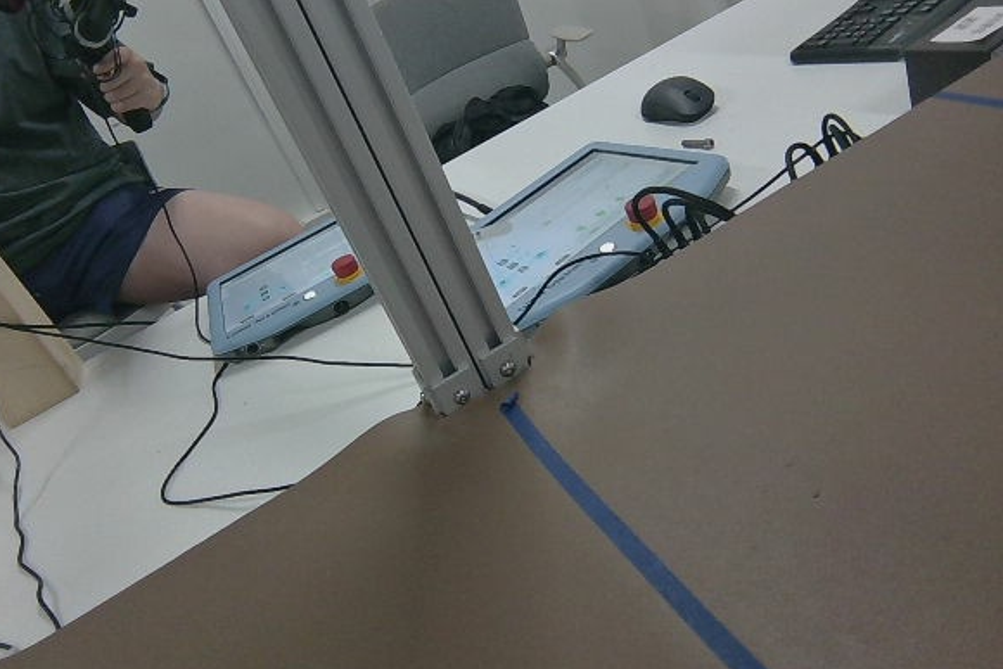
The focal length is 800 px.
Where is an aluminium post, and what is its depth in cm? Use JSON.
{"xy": [429, 272], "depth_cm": 44.4}
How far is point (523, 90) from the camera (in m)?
2.04
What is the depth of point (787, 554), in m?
0.32
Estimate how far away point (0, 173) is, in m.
1.04
